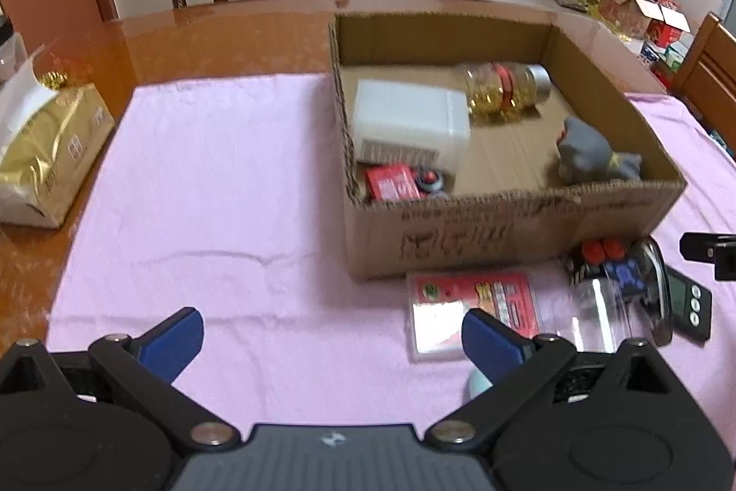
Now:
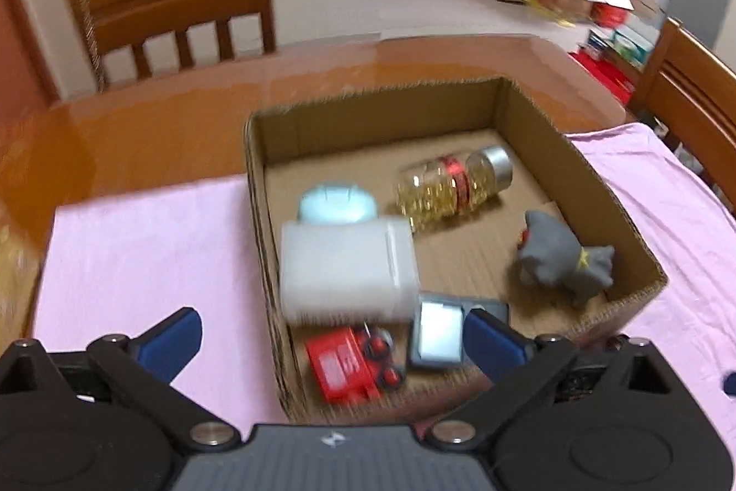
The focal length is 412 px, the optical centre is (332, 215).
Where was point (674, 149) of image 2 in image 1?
[707, 134]
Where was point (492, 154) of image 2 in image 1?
[536, 70]
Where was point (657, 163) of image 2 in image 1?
[688, 131]
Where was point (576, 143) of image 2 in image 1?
hidden
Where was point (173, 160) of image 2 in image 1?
[253, 58]
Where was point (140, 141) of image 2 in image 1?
[222, 43]
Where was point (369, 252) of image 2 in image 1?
[429, 111]
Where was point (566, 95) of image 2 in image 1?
[610, 63]
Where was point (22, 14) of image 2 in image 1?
out of view
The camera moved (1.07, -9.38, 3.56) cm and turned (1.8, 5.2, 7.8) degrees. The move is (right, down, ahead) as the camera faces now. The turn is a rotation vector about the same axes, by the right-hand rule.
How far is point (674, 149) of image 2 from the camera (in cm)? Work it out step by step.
Same point in image 1: (707, 134)
Lens distortion: too large to triangulate
Estimated depth: about 47.3 cm
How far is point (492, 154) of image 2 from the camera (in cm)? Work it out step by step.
Same point in image 1: (536, 70)
Lens distortion: too large to triangulate
Estimated depth: about 30.9 cm
